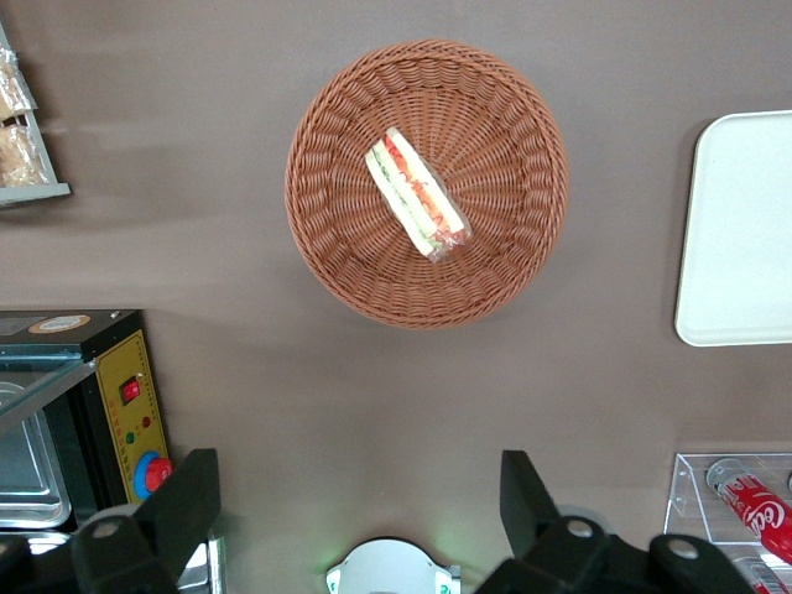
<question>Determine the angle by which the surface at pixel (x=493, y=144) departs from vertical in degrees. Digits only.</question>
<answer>84</answer>
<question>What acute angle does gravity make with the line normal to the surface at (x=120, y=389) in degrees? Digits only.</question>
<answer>89</answer>
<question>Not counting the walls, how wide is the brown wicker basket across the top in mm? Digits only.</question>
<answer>273</answer>
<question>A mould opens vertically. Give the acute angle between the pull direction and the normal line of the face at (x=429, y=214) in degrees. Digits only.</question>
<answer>38</answer>
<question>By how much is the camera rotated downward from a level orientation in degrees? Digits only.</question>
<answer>72</answer>
